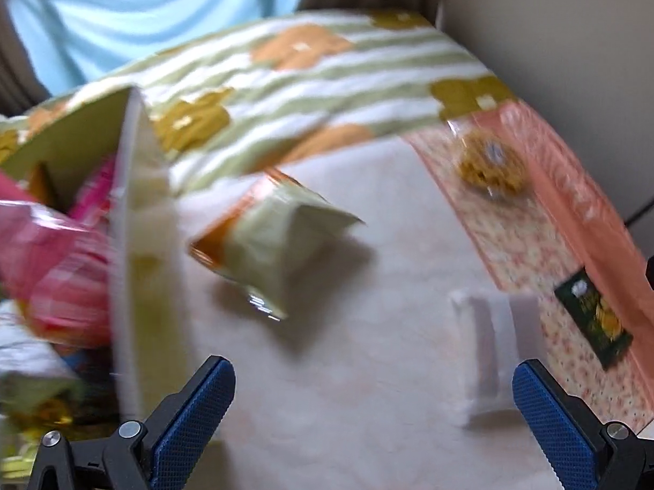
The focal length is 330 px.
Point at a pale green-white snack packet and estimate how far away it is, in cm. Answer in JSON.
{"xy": [272, 232], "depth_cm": 23.7}
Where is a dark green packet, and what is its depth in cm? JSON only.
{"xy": [579, 295], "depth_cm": 28.7}
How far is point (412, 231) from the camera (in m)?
0.311
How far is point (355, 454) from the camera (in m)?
0.218
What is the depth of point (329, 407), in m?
0.234
